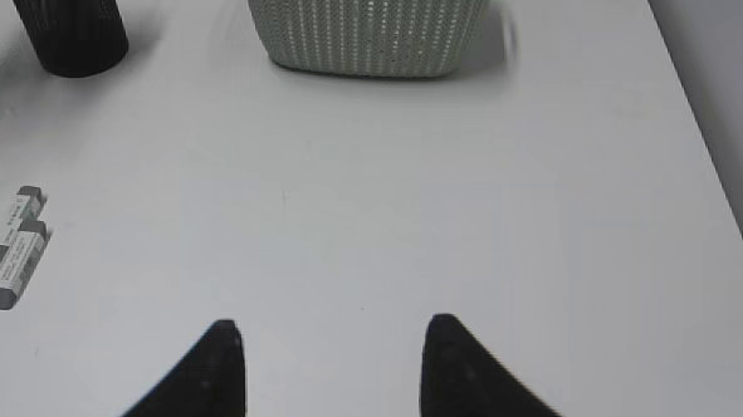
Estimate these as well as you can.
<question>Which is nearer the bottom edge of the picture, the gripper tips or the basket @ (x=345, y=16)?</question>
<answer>the gripper tips</answer>
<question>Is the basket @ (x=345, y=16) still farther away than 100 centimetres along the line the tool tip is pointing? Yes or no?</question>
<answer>no</answer>
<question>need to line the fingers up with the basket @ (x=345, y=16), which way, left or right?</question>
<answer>right</answer>
